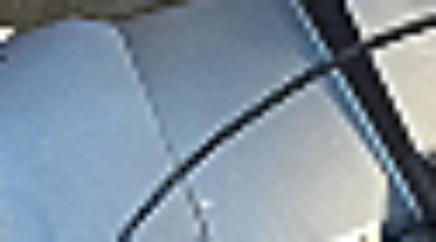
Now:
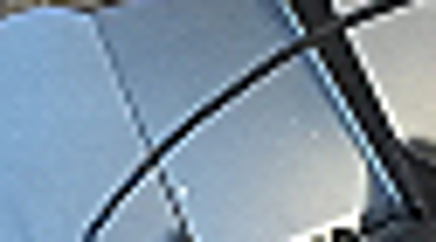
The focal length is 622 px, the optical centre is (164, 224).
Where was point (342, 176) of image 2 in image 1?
[363, 188]
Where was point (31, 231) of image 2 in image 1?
[59, 240]
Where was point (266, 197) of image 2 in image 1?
[288, 207]
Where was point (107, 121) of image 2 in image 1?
[135, 133]
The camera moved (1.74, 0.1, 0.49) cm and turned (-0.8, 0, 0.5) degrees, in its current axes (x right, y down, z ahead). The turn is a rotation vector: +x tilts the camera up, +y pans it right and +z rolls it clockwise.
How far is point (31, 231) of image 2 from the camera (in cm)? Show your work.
Match in image 1: (59, 240)
Lens distortion: small
Without the rotation = (59, 240) rotated by (0.8, 0, -0.5) degrees = (59, 232)
Disparity in x = 59 − 31 = 28 px
Pixels from centre = 59 − 164 = -105 px
Depth = (focal length × move right − pixels from centre × move ahead) / disparity = (622 × 1.74 − (-105) × 0.49) / 28 = (1082.28 − (-51.45)) / 28 = 1133.73 / 28 = 40.5 cm
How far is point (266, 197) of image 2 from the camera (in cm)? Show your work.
Match in image 1: (288, 207)
Lens distortion: small
Without the rotation = (288, 207) rotated by (0.8, 0, -0.5) degrees = (288, 197)
Disparity in x = 288 − 266 = 22 px
Pixels from centre = 288 − 164 = 124 px
Depth = (focal length × move right − pixels from centre × move ahead) / disparity = (622 × 1.74 − 124 × 0.49) / 22 = (1082.28 − 60.76) / 22 = 1021.52 / 22 = 46.4 cm
